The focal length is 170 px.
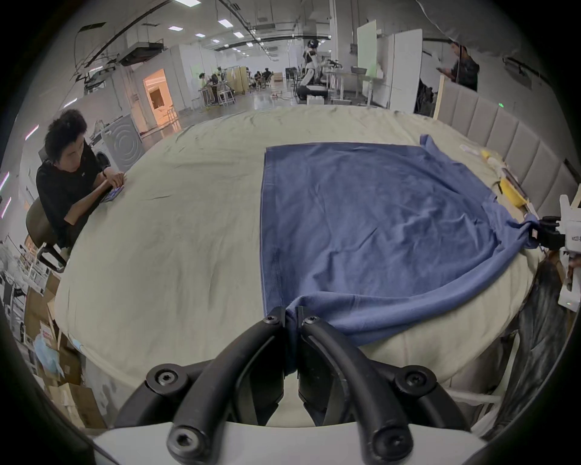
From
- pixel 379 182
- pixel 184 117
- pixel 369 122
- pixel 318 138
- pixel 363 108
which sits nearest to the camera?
pixel 379 182

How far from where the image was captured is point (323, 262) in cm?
19.9

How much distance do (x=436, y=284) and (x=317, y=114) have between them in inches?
29.71

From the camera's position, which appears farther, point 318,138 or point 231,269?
point 318,138

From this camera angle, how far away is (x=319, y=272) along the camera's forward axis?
7.55 inches

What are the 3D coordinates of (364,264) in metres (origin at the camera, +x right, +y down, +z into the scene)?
(0.088, 0.038, 0.193)

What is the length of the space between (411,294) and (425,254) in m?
0.069

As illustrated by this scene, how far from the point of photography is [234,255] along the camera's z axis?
0.717 ft

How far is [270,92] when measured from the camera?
14.404ft

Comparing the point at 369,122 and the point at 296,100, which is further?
the point at 296,100

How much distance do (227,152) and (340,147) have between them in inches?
11.96

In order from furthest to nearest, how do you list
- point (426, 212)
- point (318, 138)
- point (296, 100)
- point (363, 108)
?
point (296, 100) → point (363, 108) → point (318, 138) → point (426, 212)

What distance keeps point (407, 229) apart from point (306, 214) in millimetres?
152

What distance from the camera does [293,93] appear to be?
3.734 m

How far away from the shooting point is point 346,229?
0.745 ft

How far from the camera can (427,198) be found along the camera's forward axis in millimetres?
257

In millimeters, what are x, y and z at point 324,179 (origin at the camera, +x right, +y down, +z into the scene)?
(61, -97, 299)

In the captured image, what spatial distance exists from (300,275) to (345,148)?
0.329m

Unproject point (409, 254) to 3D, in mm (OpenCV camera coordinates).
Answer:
(156, 28, 192)

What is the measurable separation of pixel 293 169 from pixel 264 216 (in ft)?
0.439

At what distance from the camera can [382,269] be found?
0.612 ft

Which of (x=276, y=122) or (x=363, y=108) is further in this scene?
(x=363, y=108)

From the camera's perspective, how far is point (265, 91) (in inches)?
180.31
